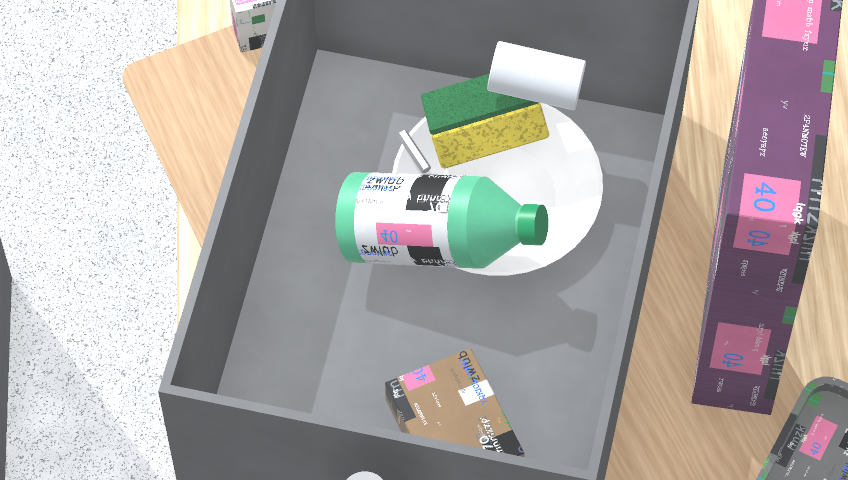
Say whether the sponge @ (479, 121) sits closer to the lens than the box @ (767, 202) does.
no
Depth of the bottle @ (432, 220) from the viewer? Tell me briefly.
Its depth is about 1.98 m.
Could you estimate how far pixel (315, 153) is from the camera? Tell me briefly.
I'd estimate 2.12 m.
Depth estimate for the cylinder @ (536, 75), please. Tell me briefly.
It's roughly 2.01 m from the lens.
What's the camera's distance to pixel (260, 426)? Tell me briefly.
About 1.85 m from the camera.
depth check: pixel (155, 421) vs pixel (340, 115), which is farther
Tell me briefly.
Pixel (155, 421), by depth.
What's the camera's distance to pixel (234, 417)? Tell me briefly.
1.85 m, roughly.
depth from camera for pixel (645, 83)
Tell me briefly.
I'd say 2.10 m.
